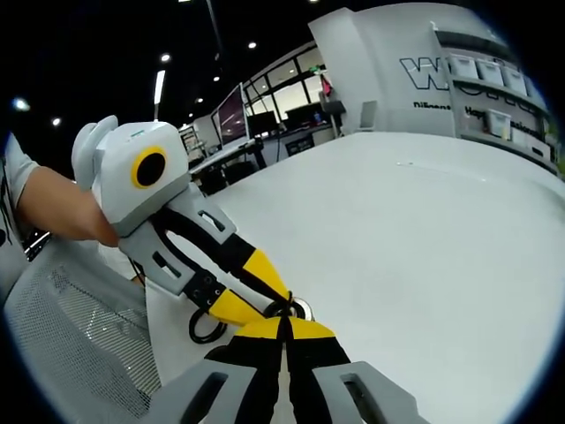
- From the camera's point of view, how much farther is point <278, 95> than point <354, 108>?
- 61.4 inches
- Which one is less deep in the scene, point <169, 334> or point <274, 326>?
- point <274, 326>
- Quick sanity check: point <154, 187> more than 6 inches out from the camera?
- no
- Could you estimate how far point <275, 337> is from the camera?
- 3.0 inches
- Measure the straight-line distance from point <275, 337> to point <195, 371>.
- 1.7 inches
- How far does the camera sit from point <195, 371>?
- 1.8 inches
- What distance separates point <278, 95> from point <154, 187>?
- 173.6 inches
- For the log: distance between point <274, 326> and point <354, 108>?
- 99.5 inches
